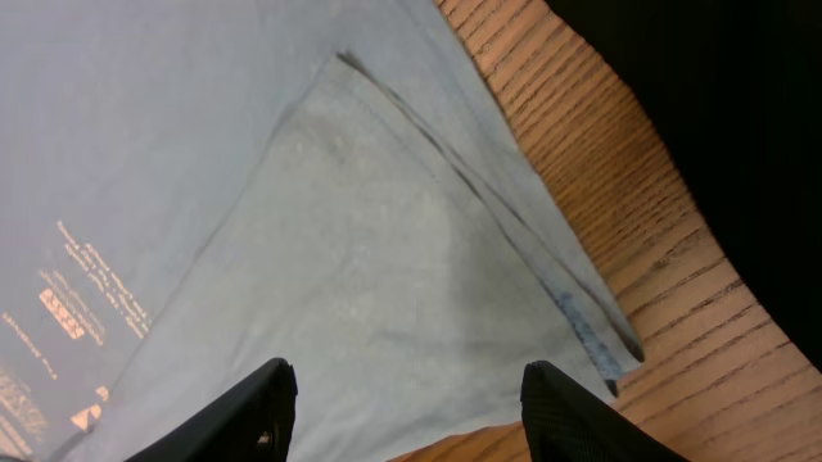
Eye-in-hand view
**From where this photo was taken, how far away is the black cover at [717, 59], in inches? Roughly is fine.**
Approximately 5 inches

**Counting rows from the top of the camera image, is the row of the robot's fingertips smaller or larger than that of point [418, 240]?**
Larger

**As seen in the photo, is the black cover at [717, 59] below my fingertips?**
No

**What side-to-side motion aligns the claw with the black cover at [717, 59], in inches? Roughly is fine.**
Right 4 inches

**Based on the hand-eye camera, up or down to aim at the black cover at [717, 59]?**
Up

